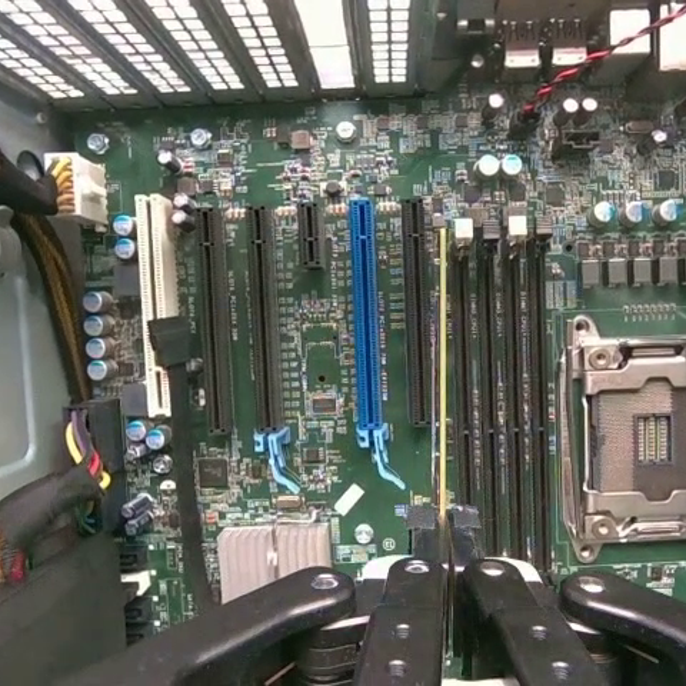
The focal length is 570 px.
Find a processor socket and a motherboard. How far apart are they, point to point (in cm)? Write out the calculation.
Processor socket: pixel (649, 438), depth ~ 23.2 cm
Motherboard: pixel (313, 429), depth ~ 23.3 cm
Gap in the image plane ~ 13.9 cm
Depth gap = 23.3 - 23.2 = 0.1 cm
Straight-line distance = sqrt(gap in the image plane**2 + depth gap**2) = sqrt(13.9**2 + 0.1**2) = 13.9 cm
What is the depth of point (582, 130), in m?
0.21
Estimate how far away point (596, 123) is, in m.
0.23
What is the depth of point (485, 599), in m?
0.10
